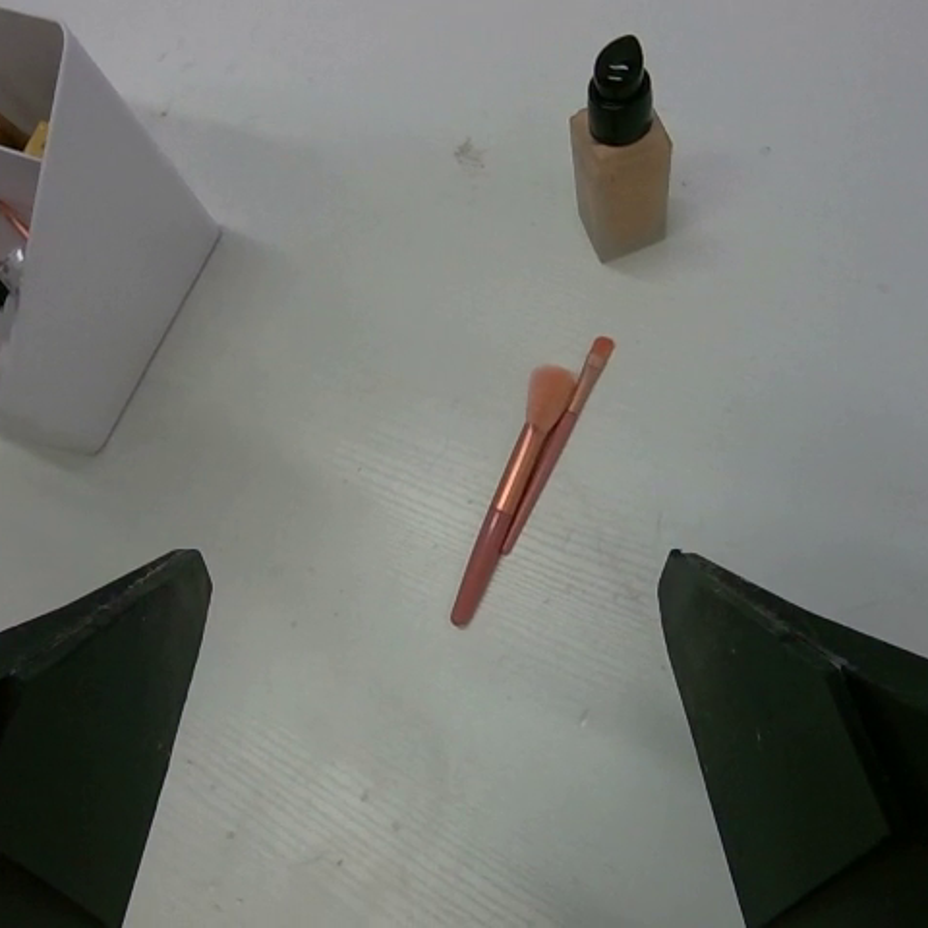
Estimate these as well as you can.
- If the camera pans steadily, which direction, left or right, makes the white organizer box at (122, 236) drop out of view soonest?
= right
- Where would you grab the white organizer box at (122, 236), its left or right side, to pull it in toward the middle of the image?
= right
